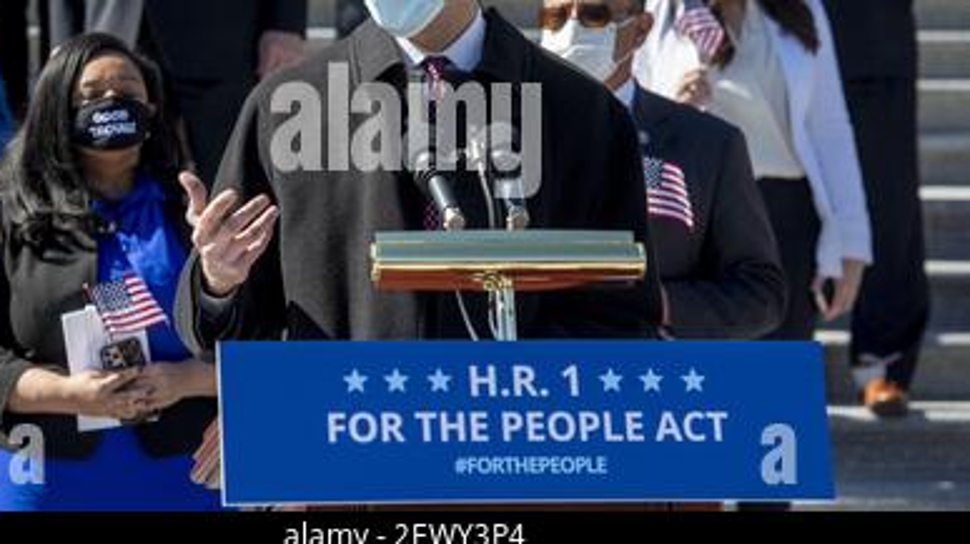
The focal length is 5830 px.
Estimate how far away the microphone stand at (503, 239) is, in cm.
778.9
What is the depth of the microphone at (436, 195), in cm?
818.7
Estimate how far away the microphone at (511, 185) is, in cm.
819.5
